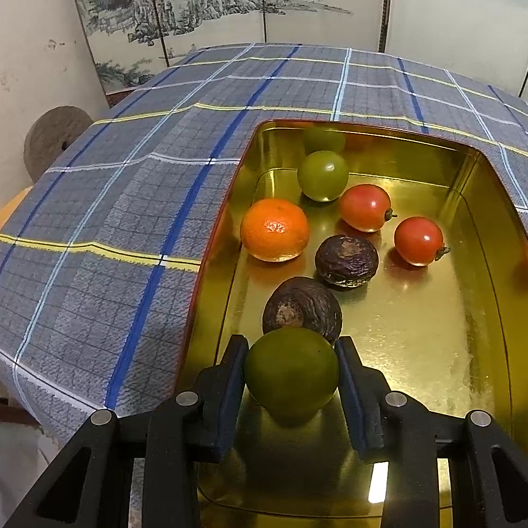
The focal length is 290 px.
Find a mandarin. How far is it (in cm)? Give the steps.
Pixel: (274, 230)
Endpoints: (240, 230), (309, 230)
Apparent size = 309 − 240 = 69 px
Real size ≈ 4.0 cm
Distance from the camera = focal length × real size / apparent size = 290 × 4.0 / 69 = 16.8 cm
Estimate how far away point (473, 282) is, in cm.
17.1
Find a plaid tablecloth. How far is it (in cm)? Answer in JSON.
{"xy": [108, 212], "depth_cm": 21.1}
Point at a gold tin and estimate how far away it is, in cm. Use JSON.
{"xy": [520, 288], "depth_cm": 13.3}
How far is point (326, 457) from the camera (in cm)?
11.9
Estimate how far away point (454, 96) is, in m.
0.351
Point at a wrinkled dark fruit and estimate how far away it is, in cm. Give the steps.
Pixel: (302, 310)
Endpoints: (267, 302), (342, 314)
Apparent size = √((342 − 267)² + (314 − 302)²) = 76 px
Real size ≈ 3.7 cm
Distance from the camera = focal length × real size / apparent size = 290 × 3.7 / 76 = 14.1 cm
